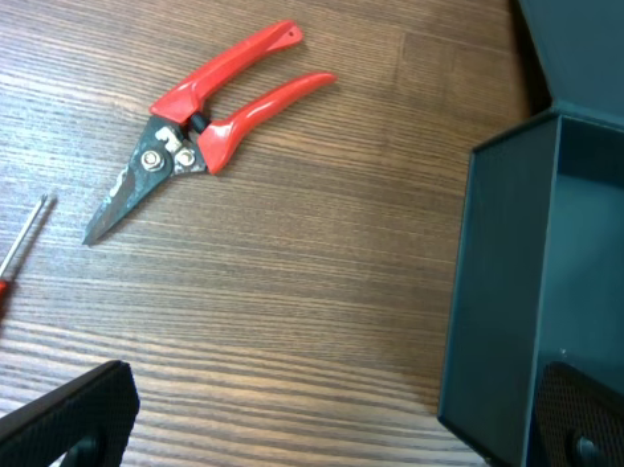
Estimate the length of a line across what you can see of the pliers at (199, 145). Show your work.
Real span ≈ 5.0 cm
Edges: (162, 98), (219, 171)
Apparent span = √((219 − 162)² + (171 − 98)²) = 93 px
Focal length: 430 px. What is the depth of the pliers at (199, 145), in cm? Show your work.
Depth = focal length × real span / apparent span = 430 × 5.0 / 93 = 23.1 cm
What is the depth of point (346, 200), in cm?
27.1
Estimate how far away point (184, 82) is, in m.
0.239
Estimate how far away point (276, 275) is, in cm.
25.9
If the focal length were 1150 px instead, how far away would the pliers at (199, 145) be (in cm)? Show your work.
Depth = focal length × real span / apparent span = 1150 × 5.0 / 93 = 61.8 cm
